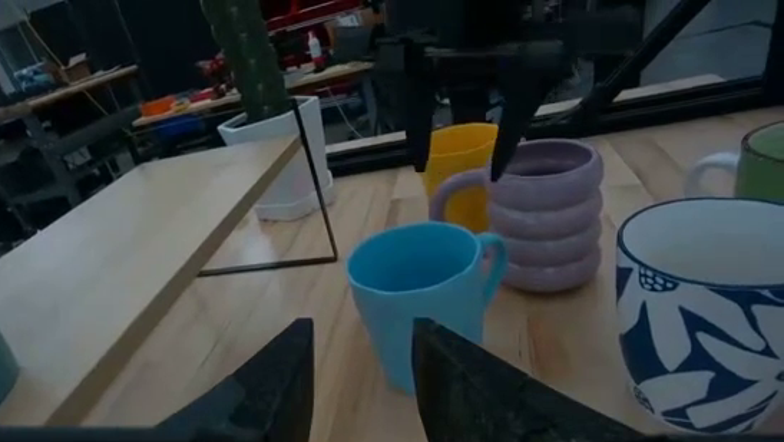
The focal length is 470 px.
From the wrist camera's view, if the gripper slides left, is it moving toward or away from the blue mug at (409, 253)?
Away from
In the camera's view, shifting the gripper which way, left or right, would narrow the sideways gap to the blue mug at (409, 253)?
Right
